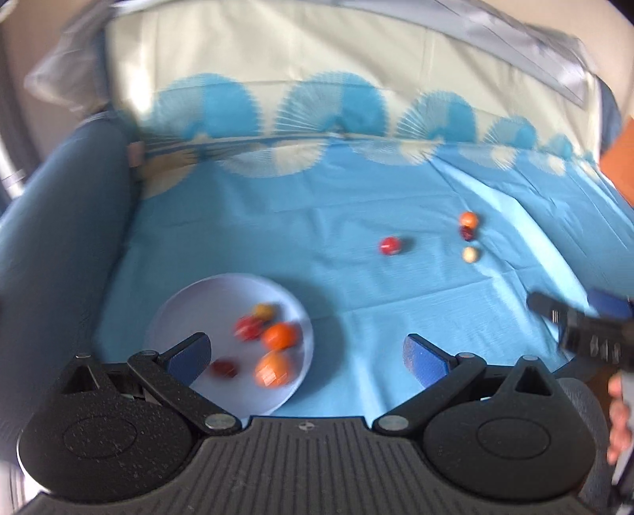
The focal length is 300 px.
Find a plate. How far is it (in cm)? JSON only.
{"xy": [210, 306], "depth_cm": 36.7}
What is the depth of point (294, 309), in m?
0.358
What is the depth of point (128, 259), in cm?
42.6
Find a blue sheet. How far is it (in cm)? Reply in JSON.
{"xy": [555, 231], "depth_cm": 50.8}
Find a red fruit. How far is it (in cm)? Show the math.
Location: (249, 328)
Opposite edges: (235, 324), (261, 333)
Size in the image = √((261 − 235)² + (333 − 324)²) = 28 px
Real size ≈ 3.2 cm
Depth = focal length × real size ÷ size in the image = 300 × 3.2 ÷ 28 = 34.3 cm
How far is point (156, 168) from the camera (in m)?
0.576
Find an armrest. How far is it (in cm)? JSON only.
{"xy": [62, 233], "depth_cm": 29.9}
